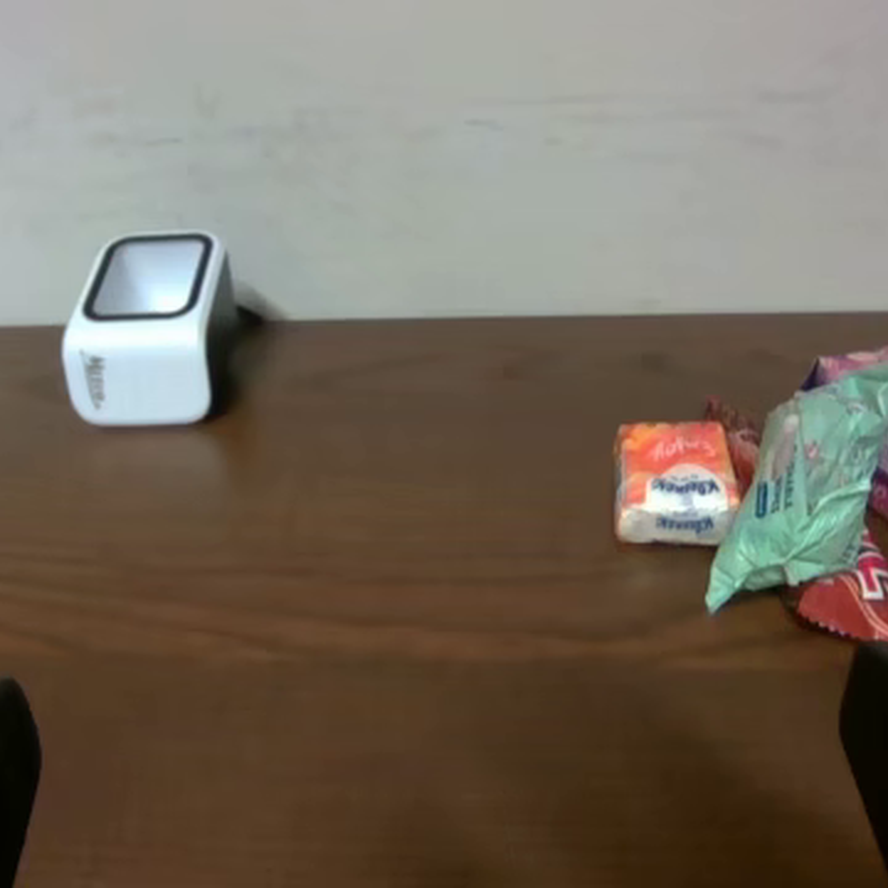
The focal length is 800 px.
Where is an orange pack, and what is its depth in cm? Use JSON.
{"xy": [679, 494], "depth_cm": 36.4}
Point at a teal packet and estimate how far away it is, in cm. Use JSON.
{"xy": [795, 534], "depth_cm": 31.2}
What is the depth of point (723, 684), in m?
0.30
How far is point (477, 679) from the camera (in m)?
0.31
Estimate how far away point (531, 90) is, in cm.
52.7
